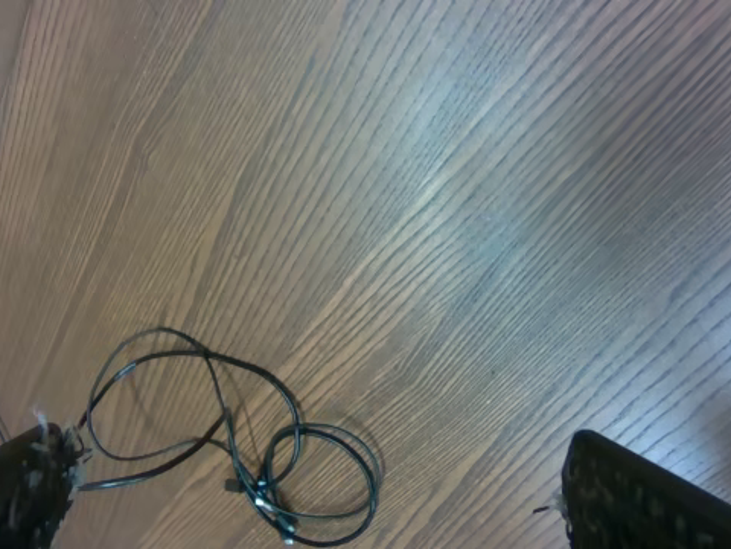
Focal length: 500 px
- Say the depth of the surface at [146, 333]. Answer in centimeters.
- 47.0 cm
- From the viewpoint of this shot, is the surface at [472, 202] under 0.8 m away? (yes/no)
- yes
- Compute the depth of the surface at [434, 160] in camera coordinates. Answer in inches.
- 13.6 in
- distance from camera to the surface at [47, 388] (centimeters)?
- 54.0 cm
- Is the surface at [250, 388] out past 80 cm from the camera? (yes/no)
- no
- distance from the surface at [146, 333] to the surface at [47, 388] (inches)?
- 7.2 in
